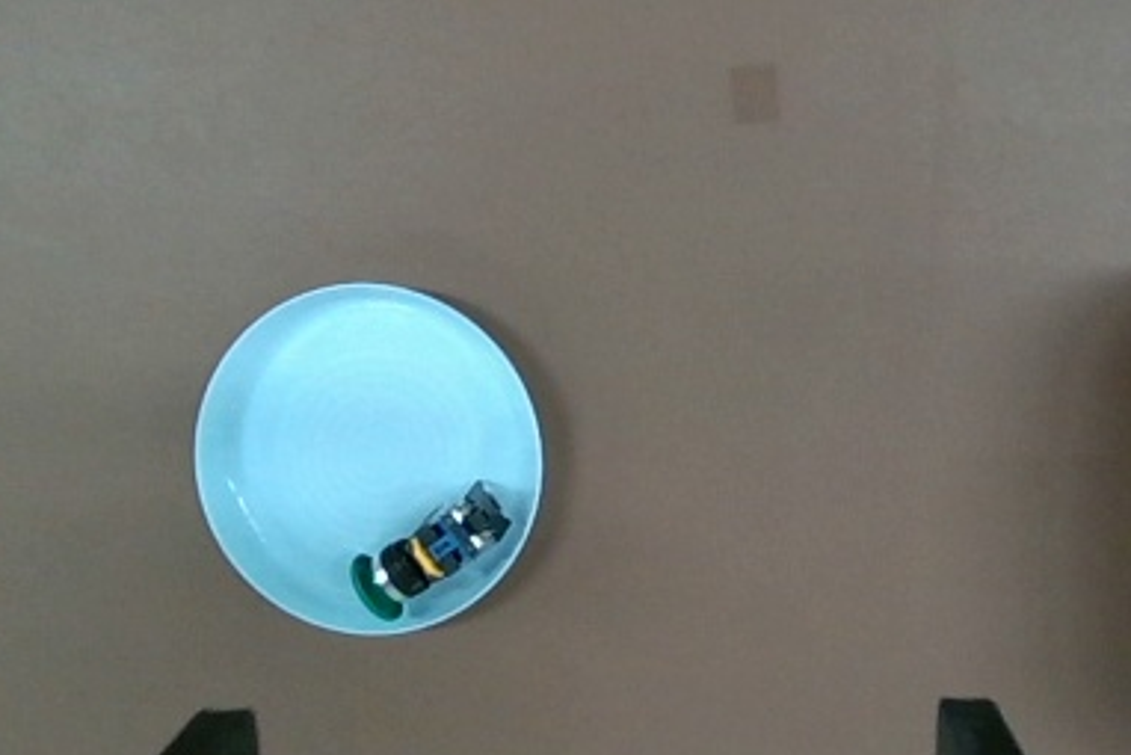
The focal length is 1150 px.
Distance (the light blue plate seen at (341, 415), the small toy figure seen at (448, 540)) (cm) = 9.3
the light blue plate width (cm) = 18.3
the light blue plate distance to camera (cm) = 61.1
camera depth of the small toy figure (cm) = 57.6
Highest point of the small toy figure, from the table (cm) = 3.8
